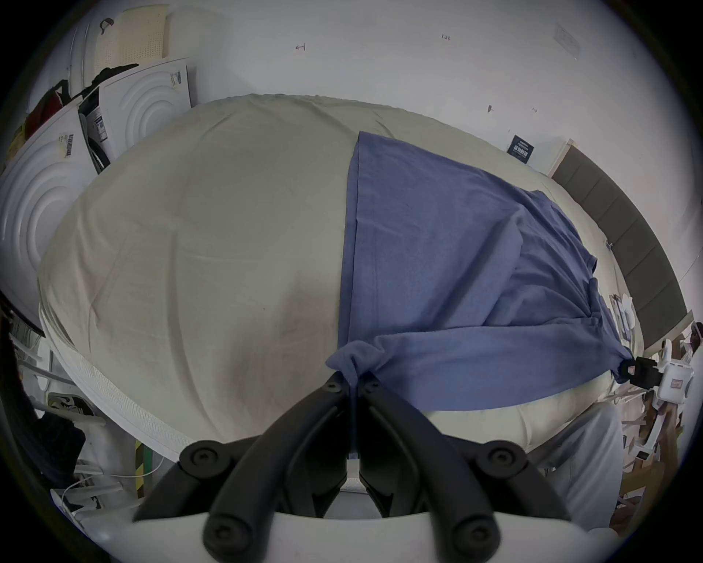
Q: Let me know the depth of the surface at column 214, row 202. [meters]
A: 0.205 m
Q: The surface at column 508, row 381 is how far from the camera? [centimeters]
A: 13.9 cm
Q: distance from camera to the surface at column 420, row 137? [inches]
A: 17.2 in
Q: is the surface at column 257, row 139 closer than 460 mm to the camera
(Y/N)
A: Y
